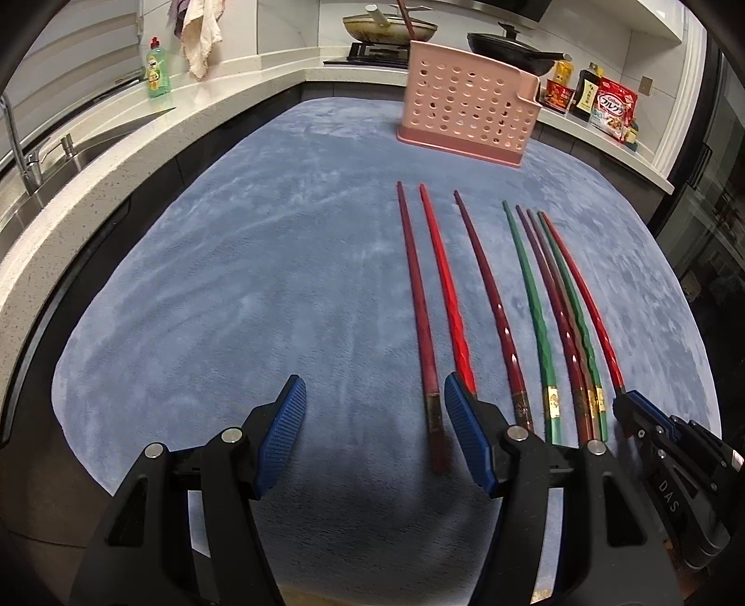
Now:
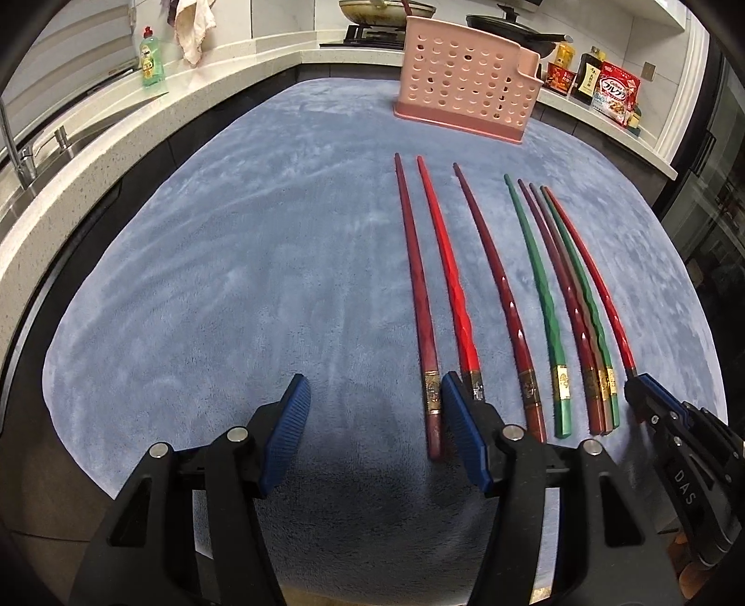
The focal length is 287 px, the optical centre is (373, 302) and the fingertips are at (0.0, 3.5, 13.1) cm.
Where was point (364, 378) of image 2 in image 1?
[372, 399]
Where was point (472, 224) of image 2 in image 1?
[472, 253]
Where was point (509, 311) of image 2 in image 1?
[504, 337]
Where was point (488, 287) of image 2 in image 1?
[485, 314]
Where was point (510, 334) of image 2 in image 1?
[504, 358]
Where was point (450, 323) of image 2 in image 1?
[449, 348]
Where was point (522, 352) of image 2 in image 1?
[515, 375]
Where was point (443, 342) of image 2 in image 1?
[443, 366]
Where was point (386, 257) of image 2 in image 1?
[391, 286]
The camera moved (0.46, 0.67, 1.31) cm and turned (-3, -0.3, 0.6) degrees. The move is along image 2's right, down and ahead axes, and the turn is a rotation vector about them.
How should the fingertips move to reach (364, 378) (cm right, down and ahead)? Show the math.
Same point in image 1: (372, 399)
Lens distortion: small
Corrected for the turn = (372, 399) rotated by (3, 0.3, -0.6) degrees = (374, 383)
Shift in x = 374 - 364 = 10 px
Pixels from centre = 374 - 373 = 1 px
Depth = (focal length · move right - pixels from centre · move ahead) / shift = (287 · 0.46 - 1 · 1.31) / 10 = (132.02 - 1.31) / 10 = 130.71 / 10 = 13.1 cm
Right of the camera = (x - centre x) · depth / focal length = (364 - 373) · 13.1 / 287 = -0.4 cm
Down from the camera = (y - centre y) · depth / focal length = (378 - 302) · 13.1 / 287 = 3.5 cm
Offset = (right, down, depth) - fingertips = (-0.4, 3.5, 13.1) - (0.0, 3.5, 13.1) = (-0.4, 0.0, 0.0) cm
Between the fingers? yes
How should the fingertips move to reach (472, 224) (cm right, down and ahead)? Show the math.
Same point in image 1: (472, 253)
Lens distortion: too large to triangulate
Estimated depth ≈ 19.5 cm
Right of the camera ≈ 7.2 cm
Down from the camera ≈ -5.7 cm
Offset = (right, down, depth) - fingertips = (7.2, -5.7, 19.5) - (0.0, 3.5, 13.1) = (7.2, -9.2, 6.4) cm
Between the fingers? no
